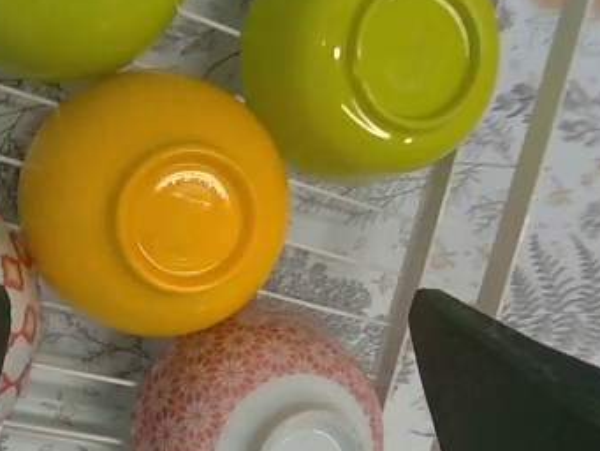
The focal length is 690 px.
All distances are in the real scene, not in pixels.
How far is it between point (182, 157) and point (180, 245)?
0.030 metres

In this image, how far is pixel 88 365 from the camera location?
32.9 cm

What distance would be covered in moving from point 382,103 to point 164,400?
0.144 metres

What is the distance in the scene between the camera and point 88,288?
24.1cm

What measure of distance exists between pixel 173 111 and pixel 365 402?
14.3 cm

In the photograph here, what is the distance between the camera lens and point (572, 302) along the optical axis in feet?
1.484

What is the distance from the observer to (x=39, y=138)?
9.92 inches

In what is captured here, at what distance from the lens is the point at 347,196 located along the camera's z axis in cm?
37.6

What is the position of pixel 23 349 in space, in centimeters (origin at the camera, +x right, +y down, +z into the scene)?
(-9.9, 4.4, 23.7)

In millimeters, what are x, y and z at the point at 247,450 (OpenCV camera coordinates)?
(-20, 83, 255)

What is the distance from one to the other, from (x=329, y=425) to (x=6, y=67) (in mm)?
184

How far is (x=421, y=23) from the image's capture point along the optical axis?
27.0cm

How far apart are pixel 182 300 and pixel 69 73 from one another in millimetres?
95

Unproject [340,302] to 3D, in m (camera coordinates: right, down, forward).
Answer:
(0.021, 0.042, 0.384)

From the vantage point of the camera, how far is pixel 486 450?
11.4 centimetres

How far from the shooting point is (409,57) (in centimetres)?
26.9

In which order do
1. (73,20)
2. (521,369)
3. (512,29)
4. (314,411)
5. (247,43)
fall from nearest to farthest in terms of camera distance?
(521,369) → (73,20) → (314,411) → (247,43) → (512,29)

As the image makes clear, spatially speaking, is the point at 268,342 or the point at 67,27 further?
the point at 268,342

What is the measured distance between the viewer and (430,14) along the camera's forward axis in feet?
0.889

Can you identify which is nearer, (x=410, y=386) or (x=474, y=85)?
(x=474, y=85)

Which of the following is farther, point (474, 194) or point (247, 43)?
point (474, 194)

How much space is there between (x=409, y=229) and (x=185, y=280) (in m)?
0.187

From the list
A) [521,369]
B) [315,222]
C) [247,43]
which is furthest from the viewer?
[315,222]
